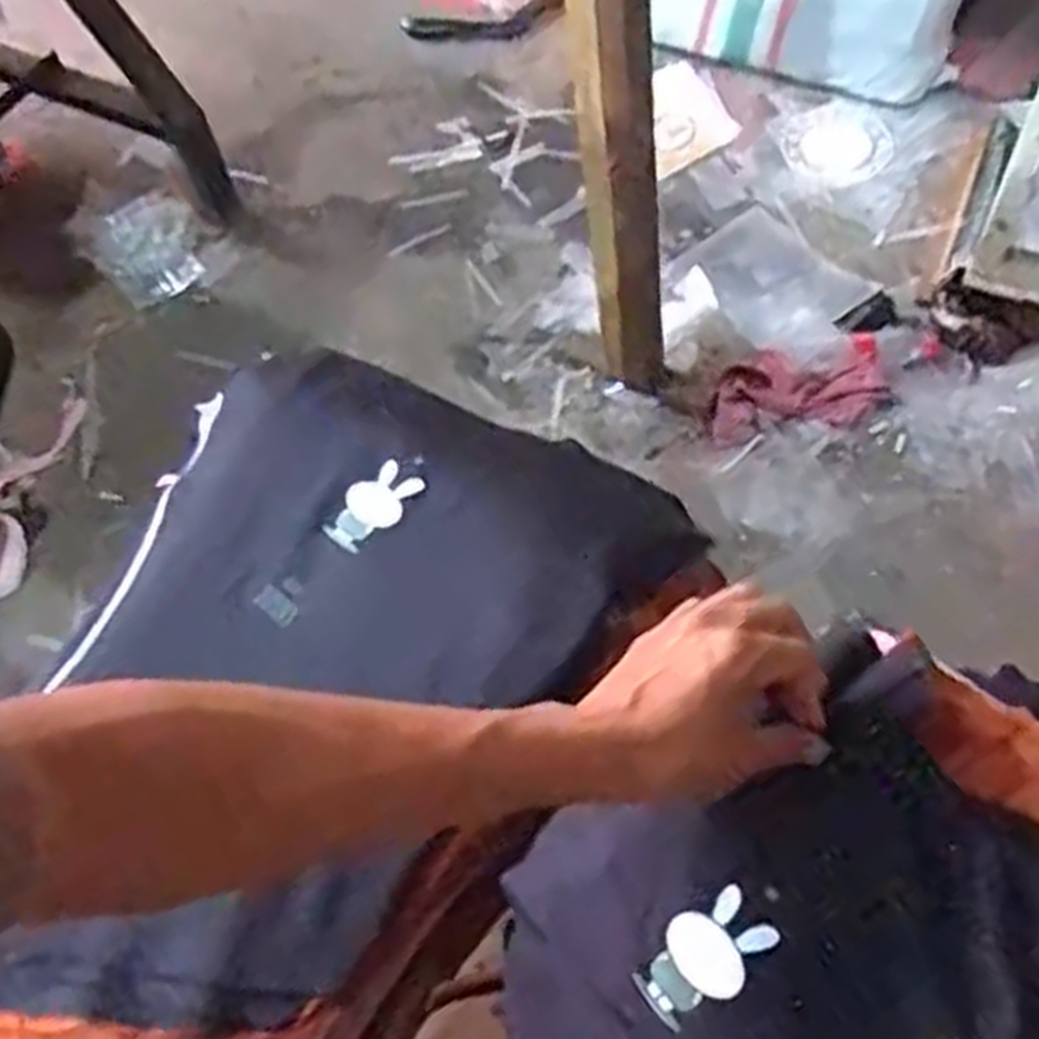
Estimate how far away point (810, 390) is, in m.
1.770
